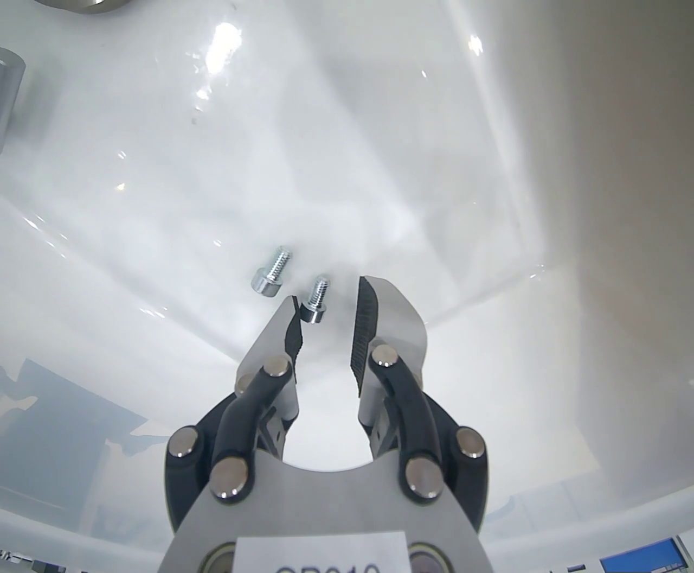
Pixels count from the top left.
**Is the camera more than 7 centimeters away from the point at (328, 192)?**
Yes

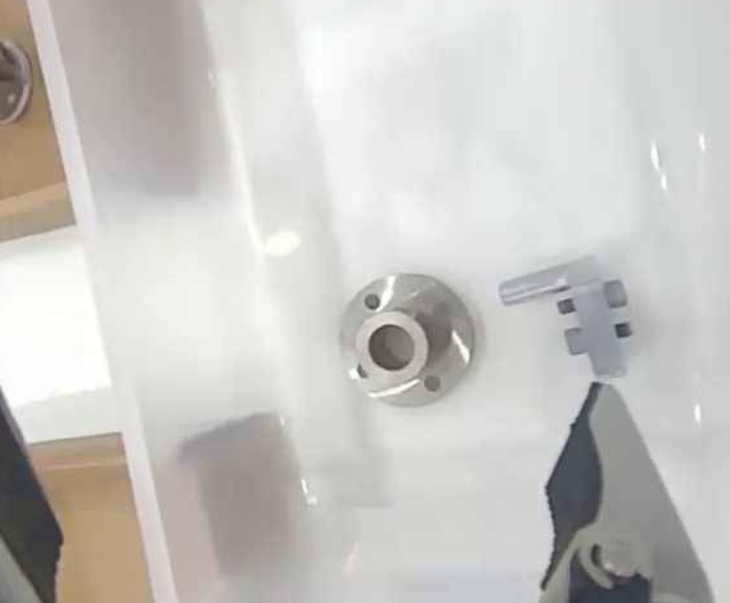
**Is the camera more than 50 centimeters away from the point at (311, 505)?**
No

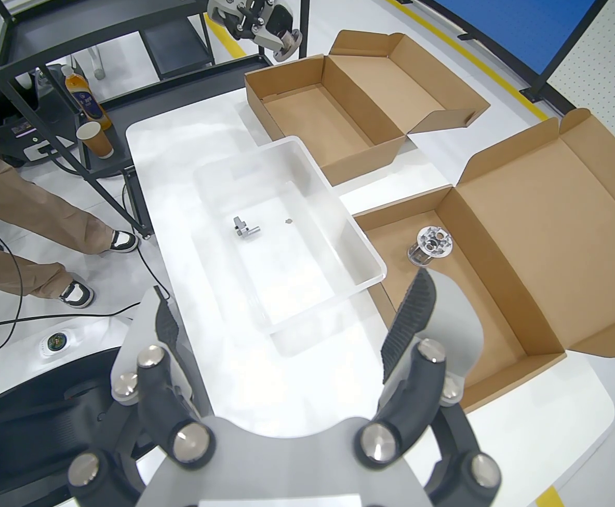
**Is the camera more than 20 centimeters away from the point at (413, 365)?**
No

